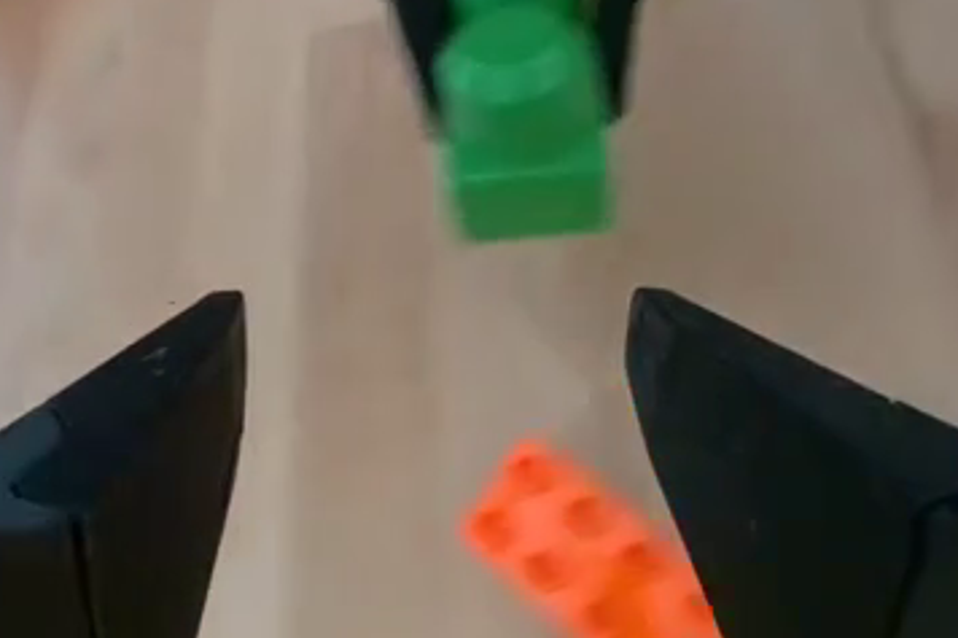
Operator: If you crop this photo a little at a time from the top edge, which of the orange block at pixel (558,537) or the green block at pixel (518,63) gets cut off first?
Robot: the green block
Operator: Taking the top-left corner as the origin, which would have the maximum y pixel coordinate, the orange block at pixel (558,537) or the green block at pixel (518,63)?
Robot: the orange block
